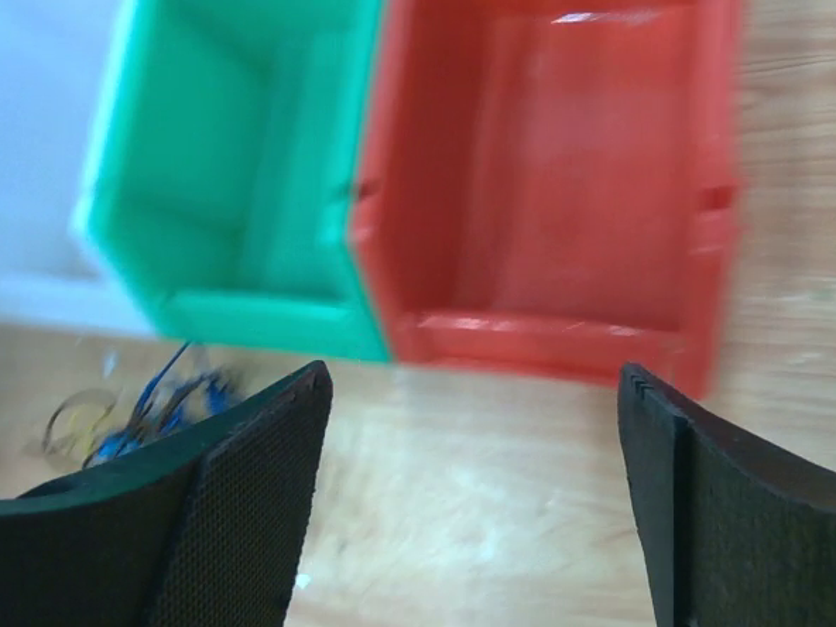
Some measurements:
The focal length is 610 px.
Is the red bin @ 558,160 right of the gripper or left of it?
right
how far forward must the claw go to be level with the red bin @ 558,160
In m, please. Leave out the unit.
0.139
